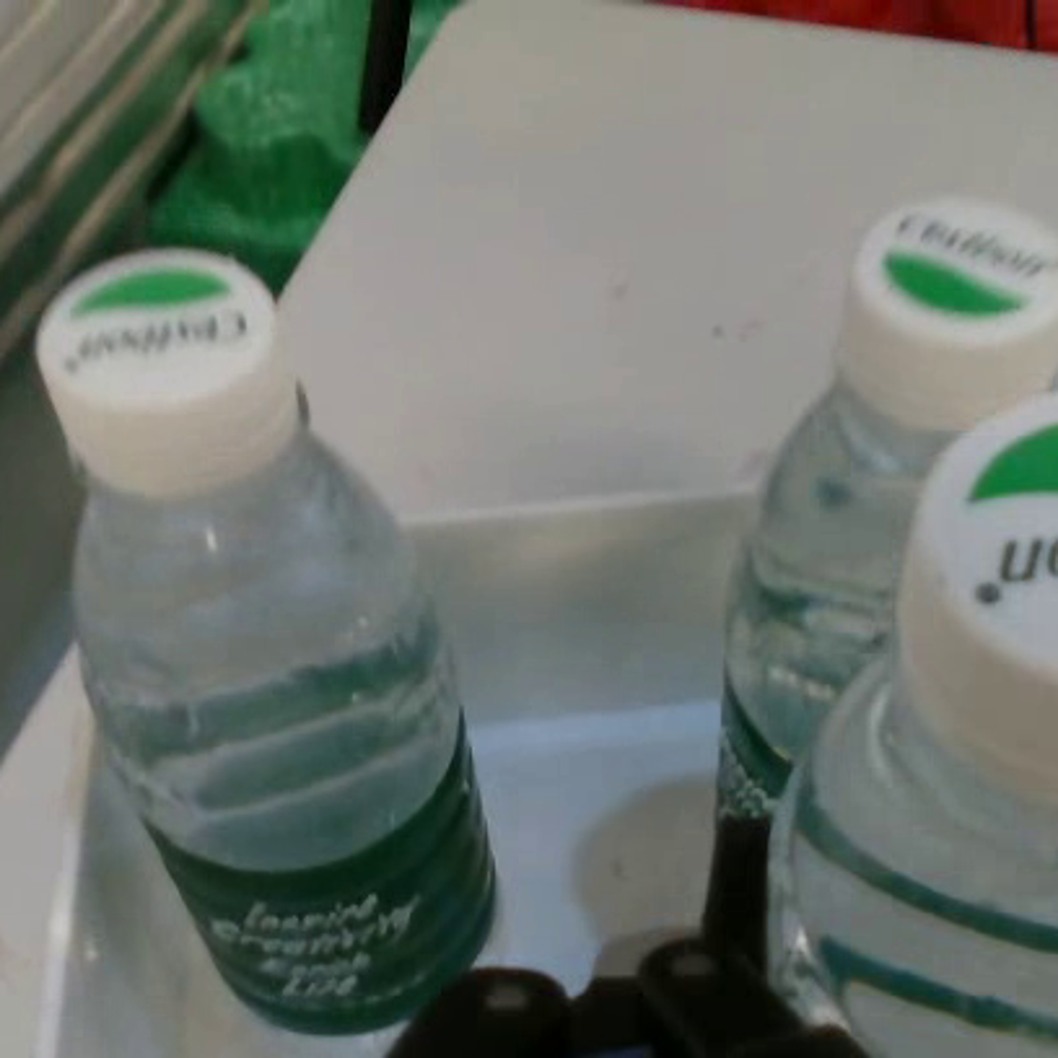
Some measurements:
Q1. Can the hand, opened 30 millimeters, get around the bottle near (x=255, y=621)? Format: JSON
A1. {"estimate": false}

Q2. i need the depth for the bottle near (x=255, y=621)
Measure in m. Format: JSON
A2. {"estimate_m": 0.231}

